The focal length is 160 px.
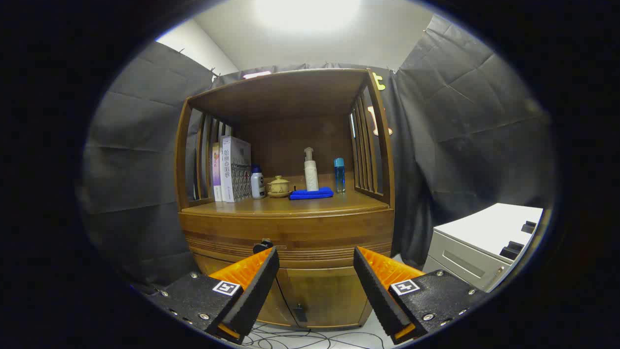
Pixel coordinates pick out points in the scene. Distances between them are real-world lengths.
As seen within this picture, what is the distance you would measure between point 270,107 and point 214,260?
59.2cm

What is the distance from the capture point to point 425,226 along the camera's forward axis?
0.906m

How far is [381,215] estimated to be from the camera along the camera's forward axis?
0.301 m

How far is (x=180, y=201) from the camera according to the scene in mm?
338

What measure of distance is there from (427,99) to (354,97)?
33.15 inches

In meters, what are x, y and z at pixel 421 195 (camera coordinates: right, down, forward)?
(0.820, 0.166, 0.975)

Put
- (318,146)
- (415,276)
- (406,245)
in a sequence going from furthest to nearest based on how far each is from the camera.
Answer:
(406,245), (318,146), (415,276)

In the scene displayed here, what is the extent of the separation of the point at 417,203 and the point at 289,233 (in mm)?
1107

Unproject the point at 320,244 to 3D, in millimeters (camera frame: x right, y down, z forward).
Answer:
(21, 167, 307)

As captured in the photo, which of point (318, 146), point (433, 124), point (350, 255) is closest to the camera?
point (350, 255)

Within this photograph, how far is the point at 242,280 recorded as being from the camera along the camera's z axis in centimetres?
7.9

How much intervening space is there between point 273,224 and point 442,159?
108.0 cm

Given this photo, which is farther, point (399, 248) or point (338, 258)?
point (399, 248)

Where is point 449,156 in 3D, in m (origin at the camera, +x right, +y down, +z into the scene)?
(0.881, -0.144, 0.732)

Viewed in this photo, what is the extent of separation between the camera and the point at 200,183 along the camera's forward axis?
44.4 centimetres

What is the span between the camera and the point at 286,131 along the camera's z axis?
68.0 cm

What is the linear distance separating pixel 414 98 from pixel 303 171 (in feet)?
3.637

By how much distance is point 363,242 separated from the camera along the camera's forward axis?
302 millimetres

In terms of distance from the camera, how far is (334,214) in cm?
31.0

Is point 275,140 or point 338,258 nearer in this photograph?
point 338,258

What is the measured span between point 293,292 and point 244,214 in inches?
10.42

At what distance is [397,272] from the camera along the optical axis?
79mm

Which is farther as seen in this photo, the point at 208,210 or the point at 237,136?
the point at 237,136
